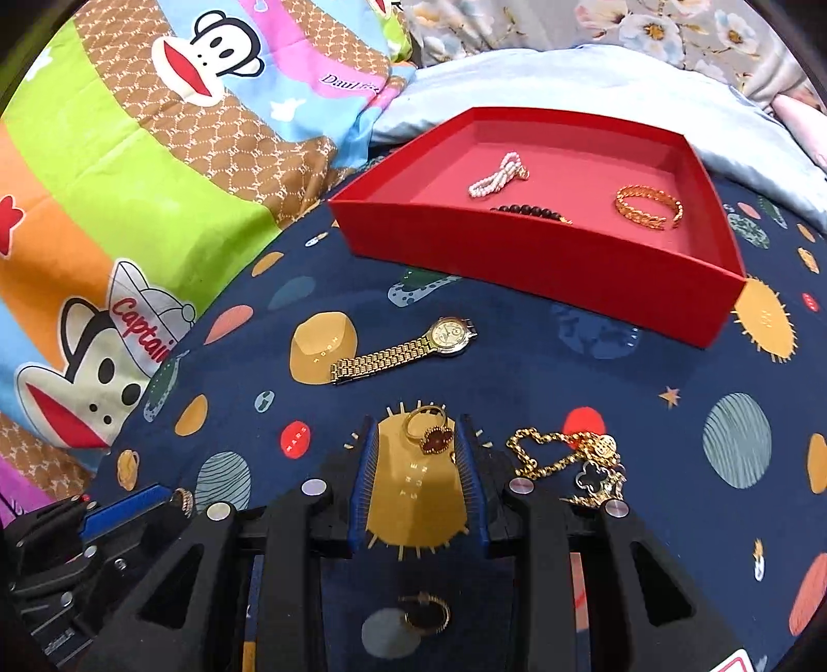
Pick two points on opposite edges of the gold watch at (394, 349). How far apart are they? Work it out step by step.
Real span ≈ 7.9 cm
Endpoints: (332, 365), (475, 329)
Span in the image = √((475 − 332)² + (365 − 329)²) = 147 px
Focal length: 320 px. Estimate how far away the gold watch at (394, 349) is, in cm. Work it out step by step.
Distance from the camera = focal length × real span / span in the image = 320 × 7.9 / 147 = 17.2 cm
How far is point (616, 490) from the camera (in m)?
0.10
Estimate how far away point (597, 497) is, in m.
0.10
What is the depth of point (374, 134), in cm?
36.4
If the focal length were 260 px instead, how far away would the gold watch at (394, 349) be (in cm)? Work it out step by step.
Distance from the camera = focal length × real span / span in the image = 260 × 7.9 / 147 = 14.0 cm
